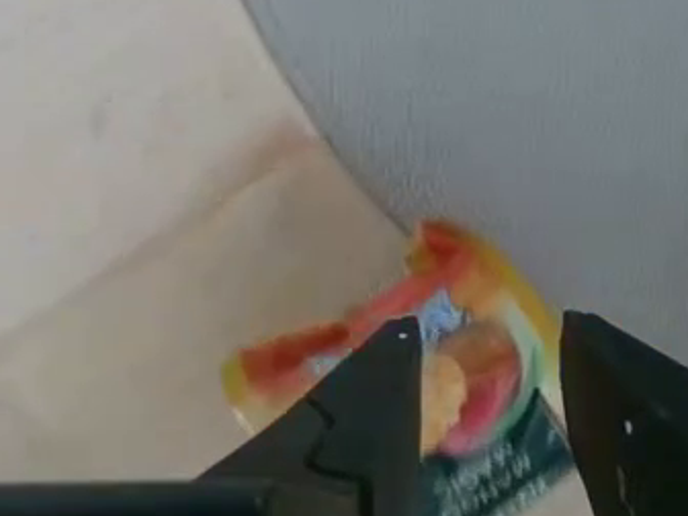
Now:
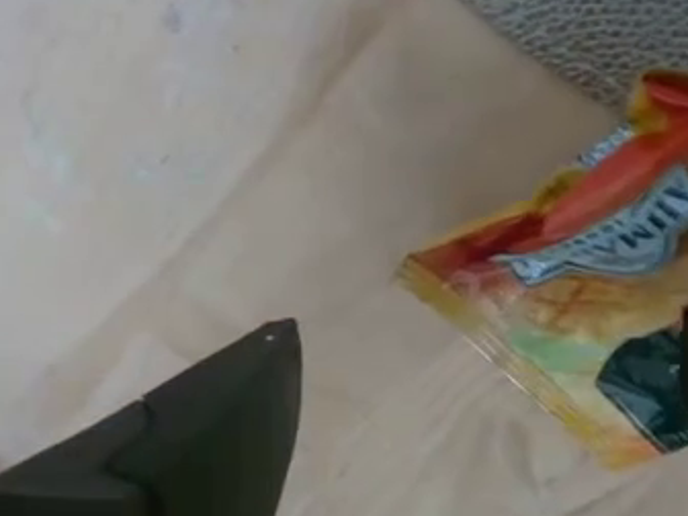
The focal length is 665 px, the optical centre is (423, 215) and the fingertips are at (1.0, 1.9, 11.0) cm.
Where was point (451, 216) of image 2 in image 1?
[270, 328]
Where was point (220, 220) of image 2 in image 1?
[64, 308]
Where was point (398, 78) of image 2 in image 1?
[275, 207]
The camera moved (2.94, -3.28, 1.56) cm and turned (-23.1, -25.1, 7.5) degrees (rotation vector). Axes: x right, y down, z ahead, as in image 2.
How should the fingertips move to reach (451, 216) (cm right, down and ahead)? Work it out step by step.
In image 1: (270, 328)
Lens distortion: small
Corrected for the turn = (270, 328) rotated by (23.1, 25.1, -7.5) degrees = (567, 52)
Shift in y = 52 - 216 = -164 px
Pixels from centre = 52 - 215 = -163 px
Depth = (focal length * move down - pixels from centre * move ahead) / shift = (665 * (-3.28) - (-163) * 1.56) / (-164) = (-2181.2 - (-254.28)) / (-164) = -1926.92 / (-164) = 11.7 cm
Right of the camera = (x - centre x) * depth / focal length = (451 - 423) * 11.7 / 665 = 0.5 cm
Down from the camera = (y - centre y) * depth / focal length = (216 - 215) * 11.7 / 665 = 0.0 cm
Offset = (right, down, depth) - fingertips = (0.5, 0.0, 11.7) - (1.0, 1.9, 11.0) = (-0.5, -1.9, 0.7) cm
Between the fingers? maybe
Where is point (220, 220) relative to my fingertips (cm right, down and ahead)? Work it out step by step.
In image 1: (64, 308)
Lens distortion: small
Corrected for the turn = (64, 308) rotated by (23.1, 25.1, -7.5) degrees = (381, 60)
Shift in x = 381 - 220 = 161 px
Pixels from centre = 381 - 423 = -42 px
Depth = (focal length * move right - pixels from centre * move ahead) / shift = (665 * 2.94 - (-42) * 1.56) / 161 = (1955.1 - (-65.52)) / 161 = 2020.62 / 161 = 12.6 cm
Right of the camera = (x - centre x) * depth / focal length = (220 - 423) * 12.6 / 665 = -3.8 cm
Down from the camera = (y - centre y) * depth / focal length = (220 - 215) * 12.6 / 665 = 0.1 cm
Offset = (right, down, depth) - fingertips = (-3.8, 0.1, 12.6) - (1.0, 1.9, 11.0) = (-4.8, -1.8, 1.6) cm
Between the fingers? no
